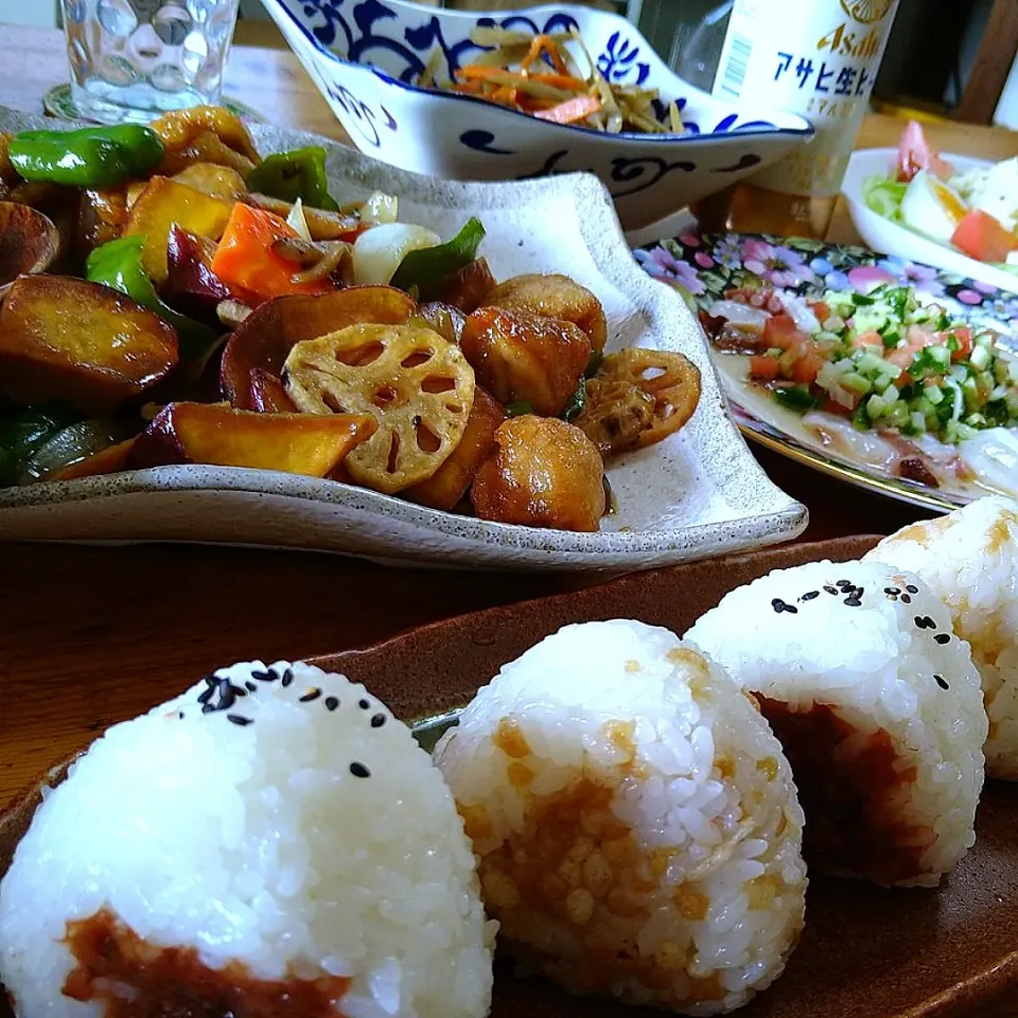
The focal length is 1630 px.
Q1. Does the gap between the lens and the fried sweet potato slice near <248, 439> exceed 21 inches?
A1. No.

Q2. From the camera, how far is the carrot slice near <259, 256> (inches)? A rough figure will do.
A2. It's roughly 18 inches from the lens.

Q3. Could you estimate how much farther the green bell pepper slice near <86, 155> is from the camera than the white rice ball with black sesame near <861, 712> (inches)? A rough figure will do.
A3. 5 inches.

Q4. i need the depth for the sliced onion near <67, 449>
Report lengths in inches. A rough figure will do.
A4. 16 inches or so.

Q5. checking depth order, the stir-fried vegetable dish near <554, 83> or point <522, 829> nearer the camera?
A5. Point <522, 829>.

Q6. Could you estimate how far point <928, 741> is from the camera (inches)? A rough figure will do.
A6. Point <928, 741> sits about 14 inches away.

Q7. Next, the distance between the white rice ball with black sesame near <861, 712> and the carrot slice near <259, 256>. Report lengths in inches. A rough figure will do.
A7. I'd say 9 inches.

